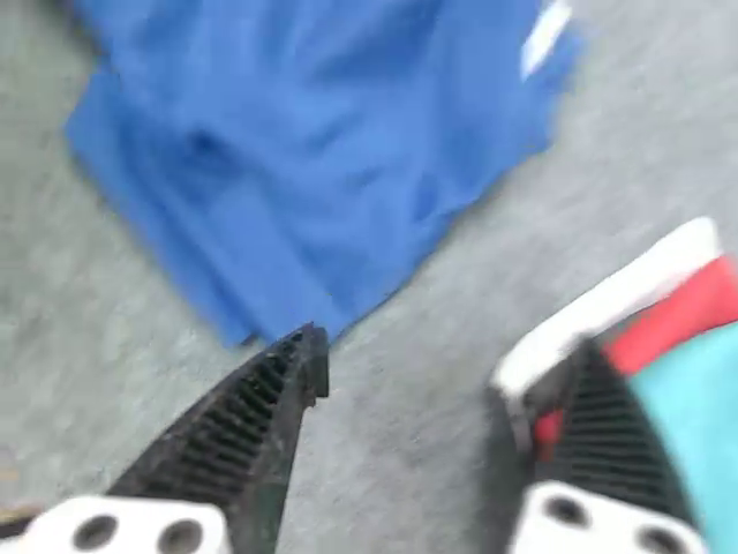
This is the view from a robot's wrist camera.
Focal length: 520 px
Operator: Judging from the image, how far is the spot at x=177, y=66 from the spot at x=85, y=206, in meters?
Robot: 0.062 m
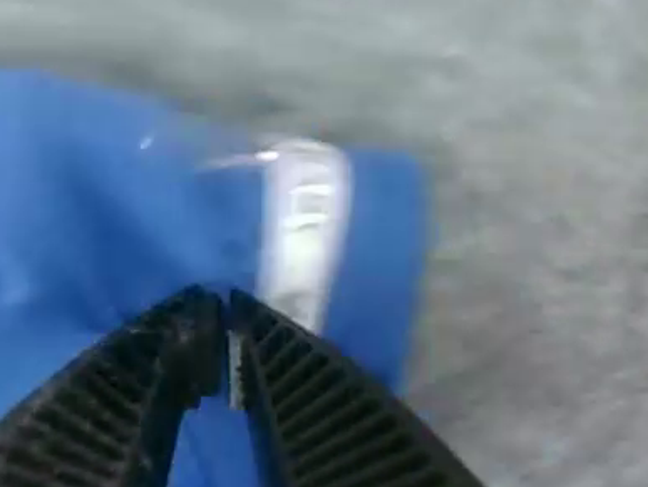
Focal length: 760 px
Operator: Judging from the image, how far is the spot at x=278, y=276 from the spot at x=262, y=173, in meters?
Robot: 0.019 m
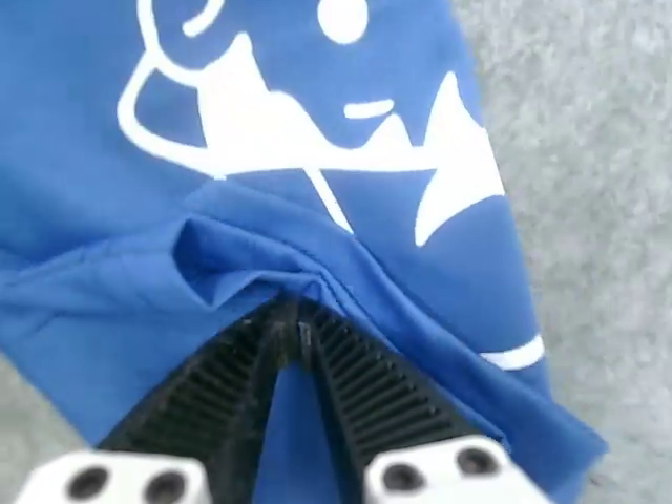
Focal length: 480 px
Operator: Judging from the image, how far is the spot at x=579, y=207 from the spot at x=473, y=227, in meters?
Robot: 0.030 m
